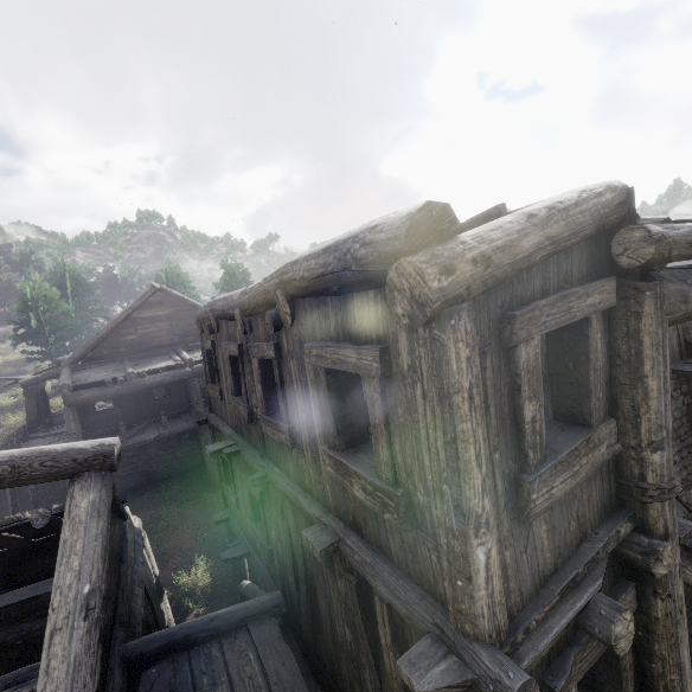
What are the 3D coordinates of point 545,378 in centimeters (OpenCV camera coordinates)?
(323, 54, 619)

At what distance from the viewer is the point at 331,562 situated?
4.48 metres

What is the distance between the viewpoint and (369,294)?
2965 millimetres

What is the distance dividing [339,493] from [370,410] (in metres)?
1.44

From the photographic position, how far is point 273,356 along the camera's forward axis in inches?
194

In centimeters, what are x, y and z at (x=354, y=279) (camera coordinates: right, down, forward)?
(6, -52, 297)

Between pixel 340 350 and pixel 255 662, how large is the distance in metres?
4.74

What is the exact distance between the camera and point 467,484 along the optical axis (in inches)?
96.3

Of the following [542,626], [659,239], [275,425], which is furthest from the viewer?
[275,425]

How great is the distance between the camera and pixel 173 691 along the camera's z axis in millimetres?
4550

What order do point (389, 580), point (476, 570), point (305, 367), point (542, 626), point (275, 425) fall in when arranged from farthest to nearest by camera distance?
point (275, 425)
point (305, 367)
point (389, 580)
point (542, 626)
point (476, 570)

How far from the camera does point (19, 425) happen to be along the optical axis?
79.4 ft

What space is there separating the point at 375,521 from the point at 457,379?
6.08 ft

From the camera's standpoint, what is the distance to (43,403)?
22.6 metres

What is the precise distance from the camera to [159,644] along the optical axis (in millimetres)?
5085

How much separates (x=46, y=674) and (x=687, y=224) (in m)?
6.69

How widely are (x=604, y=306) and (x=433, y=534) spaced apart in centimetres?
229

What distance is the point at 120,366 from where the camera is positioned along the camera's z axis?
16.0 meters

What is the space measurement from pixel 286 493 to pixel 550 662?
3404mm

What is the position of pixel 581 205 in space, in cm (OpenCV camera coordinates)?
(181, -107, 298)

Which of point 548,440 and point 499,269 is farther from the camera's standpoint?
point 548,440

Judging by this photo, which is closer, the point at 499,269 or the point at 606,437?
the point at 499,269

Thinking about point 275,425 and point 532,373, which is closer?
point 532,373
